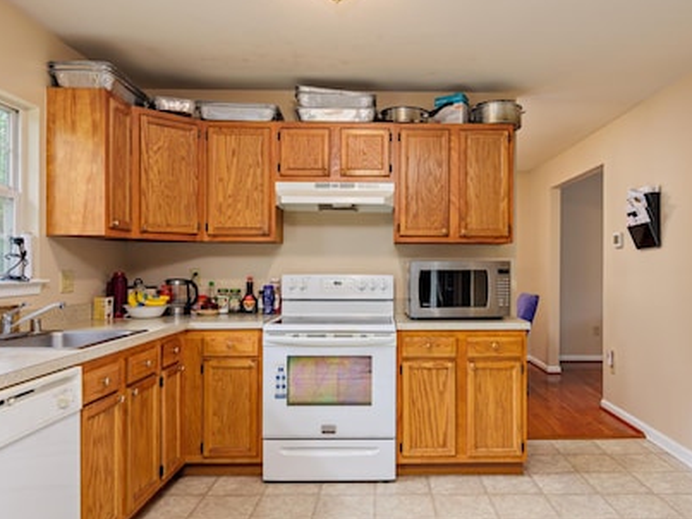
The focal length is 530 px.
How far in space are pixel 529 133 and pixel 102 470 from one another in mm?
4128

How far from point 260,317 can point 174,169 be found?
1032mm

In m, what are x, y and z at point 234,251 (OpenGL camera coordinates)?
(-0.76, 0.04, -3.76)

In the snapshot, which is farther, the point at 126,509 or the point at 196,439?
the point at 196,439

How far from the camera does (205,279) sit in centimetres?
375

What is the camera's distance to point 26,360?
1.89 m

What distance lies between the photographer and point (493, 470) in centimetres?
304

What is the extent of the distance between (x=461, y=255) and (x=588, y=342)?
432 cm

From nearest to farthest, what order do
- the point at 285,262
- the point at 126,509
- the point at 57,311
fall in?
the point at 126,509 < the point at 57,311 < the point at 285,262

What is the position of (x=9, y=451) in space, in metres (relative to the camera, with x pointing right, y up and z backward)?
(-1.00, -0.58, -1.65)

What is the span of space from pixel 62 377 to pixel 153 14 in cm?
183

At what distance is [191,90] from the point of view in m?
3.87

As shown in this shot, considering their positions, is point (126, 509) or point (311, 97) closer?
point (126, 509)

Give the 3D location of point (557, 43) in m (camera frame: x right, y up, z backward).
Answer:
(1.17, 1.18, -2.93)

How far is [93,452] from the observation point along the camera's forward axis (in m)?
2.15

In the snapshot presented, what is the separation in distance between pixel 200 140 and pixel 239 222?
0.56m

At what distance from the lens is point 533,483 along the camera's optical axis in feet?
9.48

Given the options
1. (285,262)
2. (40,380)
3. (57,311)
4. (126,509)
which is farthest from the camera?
(285,262)

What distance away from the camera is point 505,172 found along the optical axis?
329cm

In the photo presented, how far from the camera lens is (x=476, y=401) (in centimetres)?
302

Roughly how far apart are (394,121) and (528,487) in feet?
7.72

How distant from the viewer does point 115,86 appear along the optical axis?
314cm

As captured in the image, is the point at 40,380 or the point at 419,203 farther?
the point at 419,203
